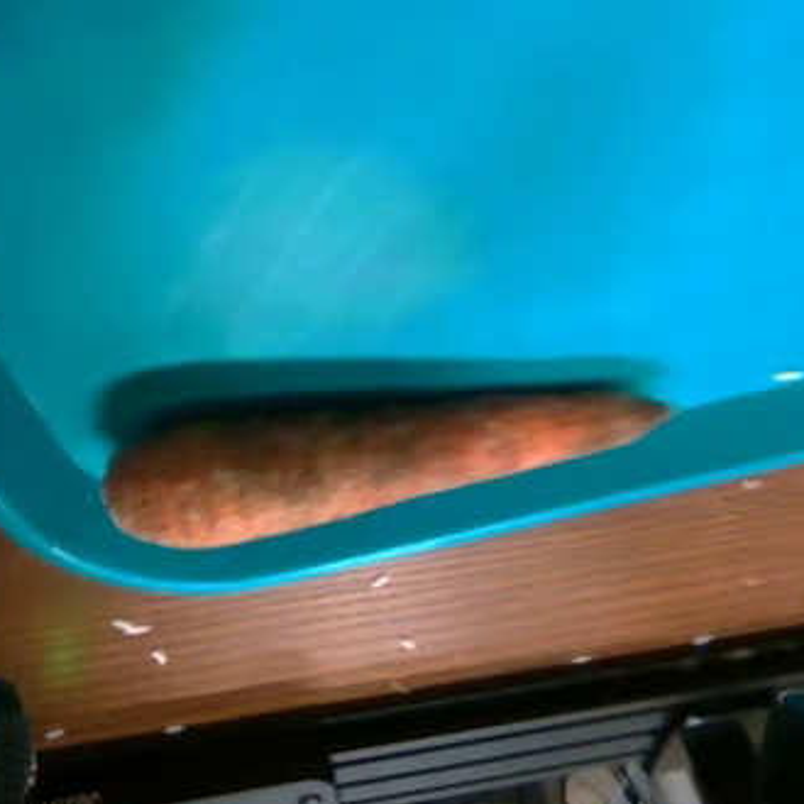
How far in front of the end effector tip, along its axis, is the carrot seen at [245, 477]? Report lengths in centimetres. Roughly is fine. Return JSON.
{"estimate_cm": 7}
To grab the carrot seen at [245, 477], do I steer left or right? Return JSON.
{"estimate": "left"}
